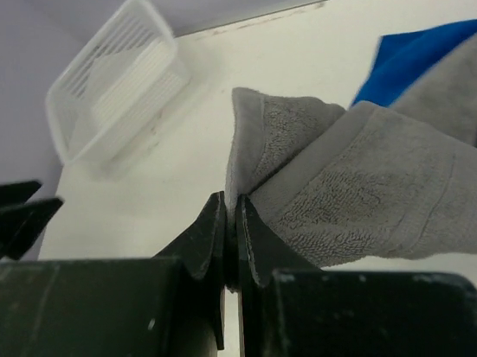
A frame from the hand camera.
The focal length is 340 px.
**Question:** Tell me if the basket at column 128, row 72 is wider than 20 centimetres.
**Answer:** yes

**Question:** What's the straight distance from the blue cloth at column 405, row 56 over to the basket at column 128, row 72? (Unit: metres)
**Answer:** The distance of the blue cloth at column 405, row 56 from the basket at column 128, row 72 is about 0.629 metres.

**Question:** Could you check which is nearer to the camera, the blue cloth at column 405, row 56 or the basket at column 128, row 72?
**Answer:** Measured from the camera, the closer of the blue cloth at column 405, row 56 and the basket at column 128, row 72 is the blue cloth.

